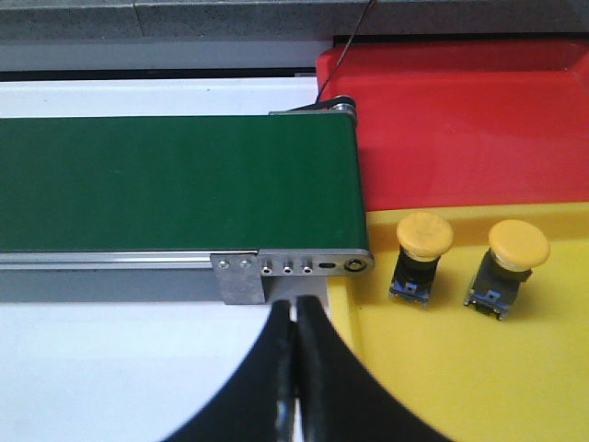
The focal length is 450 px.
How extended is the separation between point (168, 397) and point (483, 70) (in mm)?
491

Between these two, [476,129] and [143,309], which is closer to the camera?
[143,309]

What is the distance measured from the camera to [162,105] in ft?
1.77

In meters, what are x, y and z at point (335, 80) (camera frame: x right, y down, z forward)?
(0.053, -0.156, 0.547)

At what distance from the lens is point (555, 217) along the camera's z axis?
1.245 feet

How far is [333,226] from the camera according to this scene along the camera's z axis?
32.5 cm

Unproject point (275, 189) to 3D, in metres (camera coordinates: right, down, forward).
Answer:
(-0.012, -0.016, 0.351)

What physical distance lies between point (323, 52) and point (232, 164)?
0.24m

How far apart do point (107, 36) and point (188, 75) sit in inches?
3.94

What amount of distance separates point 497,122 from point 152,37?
0.40m

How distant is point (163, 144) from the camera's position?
0.39 meters

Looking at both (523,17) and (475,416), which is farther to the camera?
(523,17)

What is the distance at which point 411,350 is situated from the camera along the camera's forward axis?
0.33 m

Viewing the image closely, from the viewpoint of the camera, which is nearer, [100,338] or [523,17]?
[100,338]

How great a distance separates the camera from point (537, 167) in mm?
450

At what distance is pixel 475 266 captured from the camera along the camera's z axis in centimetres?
37.9

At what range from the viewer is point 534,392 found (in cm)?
31.0

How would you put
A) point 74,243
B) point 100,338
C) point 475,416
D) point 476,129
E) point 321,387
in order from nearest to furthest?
point 321,387 → point 475,416 → point 74,243 → point 100,338 → point 476,129

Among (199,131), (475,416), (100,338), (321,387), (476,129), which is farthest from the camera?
(476,129)

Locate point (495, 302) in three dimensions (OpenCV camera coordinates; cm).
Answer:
(14.8, 6.7, 33.2)

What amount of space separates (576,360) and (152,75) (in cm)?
53.2

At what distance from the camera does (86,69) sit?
0.57 metres

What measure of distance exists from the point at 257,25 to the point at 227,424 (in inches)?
19.84
